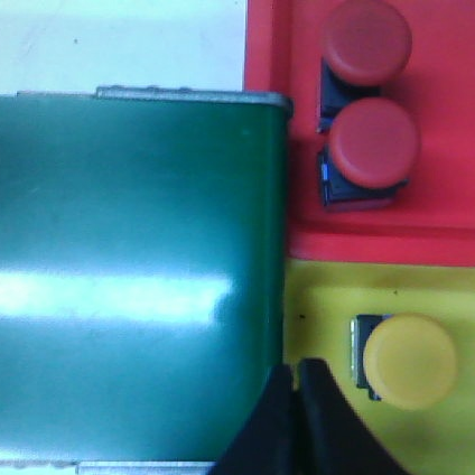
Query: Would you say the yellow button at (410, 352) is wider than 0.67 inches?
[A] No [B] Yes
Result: [B] Yes
